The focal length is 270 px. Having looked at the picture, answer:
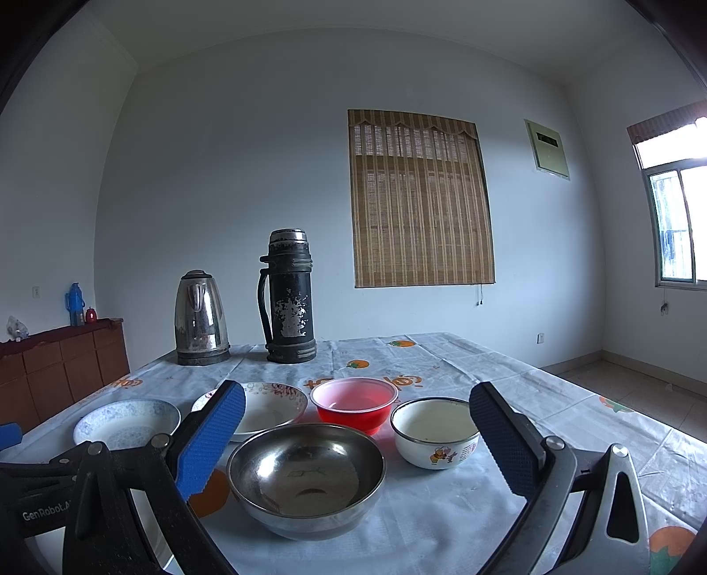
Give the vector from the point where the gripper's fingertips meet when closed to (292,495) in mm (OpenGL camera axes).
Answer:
(-53, -119, -48)

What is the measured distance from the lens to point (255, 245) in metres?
1.881

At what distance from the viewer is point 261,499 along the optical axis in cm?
16.2

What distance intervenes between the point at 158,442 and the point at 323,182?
207.5 centimetres

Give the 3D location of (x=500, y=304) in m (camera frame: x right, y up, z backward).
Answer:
(1.241, -0.003, -2.108)

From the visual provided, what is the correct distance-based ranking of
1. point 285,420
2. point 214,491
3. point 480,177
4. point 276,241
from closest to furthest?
point 214,491 < point 285,420 < point 276,241 < point 480,177

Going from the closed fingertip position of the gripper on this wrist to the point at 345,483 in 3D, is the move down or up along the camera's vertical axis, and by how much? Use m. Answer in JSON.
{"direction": "down", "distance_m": 0.109}

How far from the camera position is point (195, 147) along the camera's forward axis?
174.7cm

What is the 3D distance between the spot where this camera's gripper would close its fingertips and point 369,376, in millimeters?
434

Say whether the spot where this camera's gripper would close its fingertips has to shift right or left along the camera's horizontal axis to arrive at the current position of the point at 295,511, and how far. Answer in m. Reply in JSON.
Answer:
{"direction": "left", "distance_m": 0.046}

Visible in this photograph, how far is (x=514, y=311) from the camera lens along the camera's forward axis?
212.7 cm

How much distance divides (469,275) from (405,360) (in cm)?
167.3

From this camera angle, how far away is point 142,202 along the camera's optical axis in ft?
5.694

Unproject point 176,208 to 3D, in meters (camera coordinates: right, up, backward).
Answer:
(-1.487, 0.793, -1.782)

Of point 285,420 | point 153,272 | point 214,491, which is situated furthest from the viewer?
point 153,272

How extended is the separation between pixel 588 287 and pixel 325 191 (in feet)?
9.519

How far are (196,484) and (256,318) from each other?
1.991 m

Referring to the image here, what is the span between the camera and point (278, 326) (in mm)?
651

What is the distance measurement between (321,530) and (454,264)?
84.29 inches

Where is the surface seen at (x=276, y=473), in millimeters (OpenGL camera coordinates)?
(-73, -154, -206)

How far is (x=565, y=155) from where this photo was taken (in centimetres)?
206.6

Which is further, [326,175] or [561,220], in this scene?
[561,220]

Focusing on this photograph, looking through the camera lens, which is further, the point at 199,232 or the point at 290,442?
the point at 199,232

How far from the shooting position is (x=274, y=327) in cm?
66.1

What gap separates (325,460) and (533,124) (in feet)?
11.141

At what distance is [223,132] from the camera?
5.779 ft
